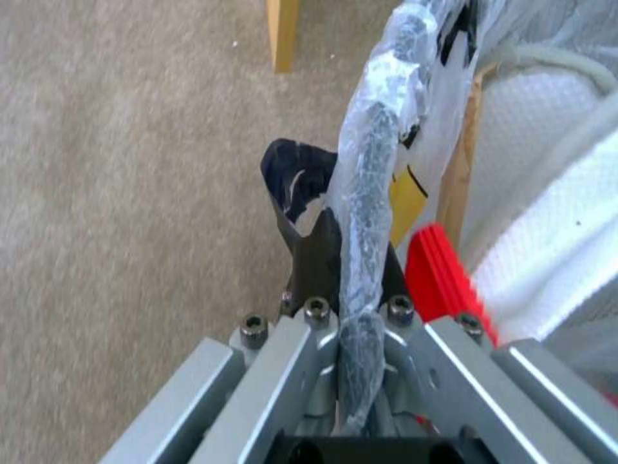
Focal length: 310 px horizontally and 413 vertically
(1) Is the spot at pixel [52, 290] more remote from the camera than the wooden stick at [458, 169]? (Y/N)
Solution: Y
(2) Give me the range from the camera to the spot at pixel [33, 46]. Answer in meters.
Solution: 0.453
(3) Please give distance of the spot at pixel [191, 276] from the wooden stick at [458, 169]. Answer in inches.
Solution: 12.6
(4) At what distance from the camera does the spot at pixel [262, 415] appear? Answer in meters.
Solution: 0.065
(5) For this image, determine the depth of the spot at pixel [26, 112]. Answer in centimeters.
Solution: 41.9
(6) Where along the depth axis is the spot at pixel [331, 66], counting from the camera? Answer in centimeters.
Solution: 51.7
